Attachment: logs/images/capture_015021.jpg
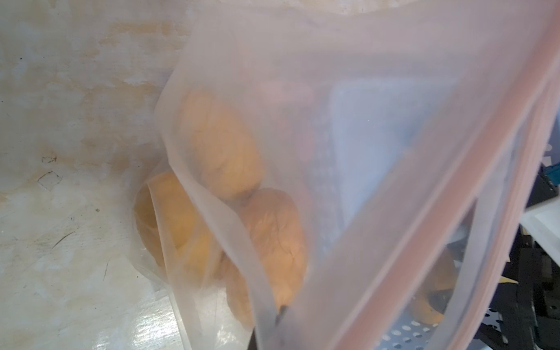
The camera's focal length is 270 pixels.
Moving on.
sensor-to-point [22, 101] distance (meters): 0.200
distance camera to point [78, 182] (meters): 0.213
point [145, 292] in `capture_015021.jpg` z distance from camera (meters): 0.229
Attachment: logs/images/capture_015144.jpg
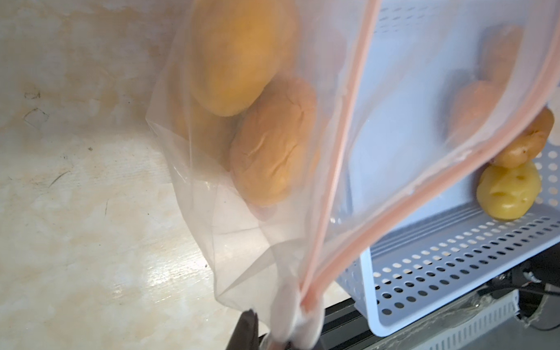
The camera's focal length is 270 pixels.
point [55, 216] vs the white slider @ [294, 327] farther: point [55, 216]
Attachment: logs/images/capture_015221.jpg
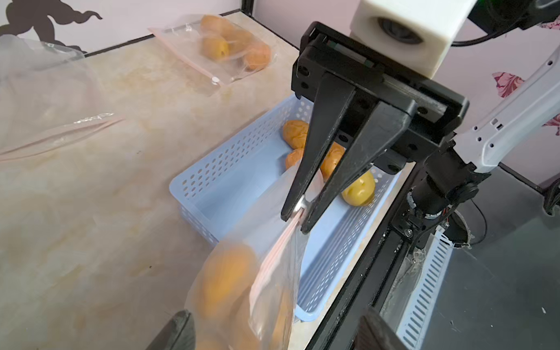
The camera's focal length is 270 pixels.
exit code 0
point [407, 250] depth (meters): 0.503
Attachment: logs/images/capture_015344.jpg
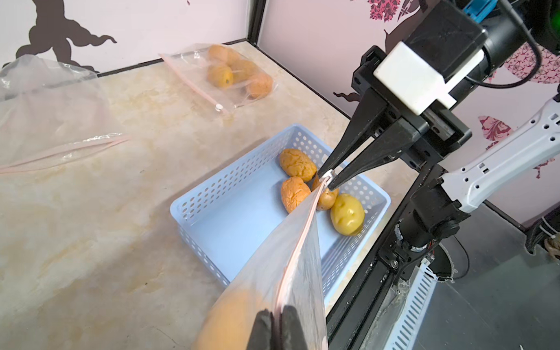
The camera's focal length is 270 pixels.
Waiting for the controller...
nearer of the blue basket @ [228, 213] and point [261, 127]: blue basket @ [228, 213]
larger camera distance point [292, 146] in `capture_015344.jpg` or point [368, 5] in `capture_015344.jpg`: point [368, 5] in `capture_015344.jpg`
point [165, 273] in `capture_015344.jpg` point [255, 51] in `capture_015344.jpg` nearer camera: point [165, 273] in `capture_015344.jpg`
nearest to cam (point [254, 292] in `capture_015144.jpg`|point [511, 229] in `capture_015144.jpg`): point [254, 292] in `capture_015144.jpg`
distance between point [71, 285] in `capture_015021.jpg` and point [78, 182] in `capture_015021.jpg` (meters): 0.075
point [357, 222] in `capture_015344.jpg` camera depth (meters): 0.531
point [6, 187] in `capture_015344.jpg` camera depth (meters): 0.430
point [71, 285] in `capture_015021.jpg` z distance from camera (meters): 0.208
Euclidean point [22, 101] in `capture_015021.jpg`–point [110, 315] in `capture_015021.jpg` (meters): 0.170
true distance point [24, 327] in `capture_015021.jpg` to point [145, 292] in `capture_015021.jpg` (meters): 0.082
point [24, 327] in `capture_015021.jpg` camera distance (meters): 0.196
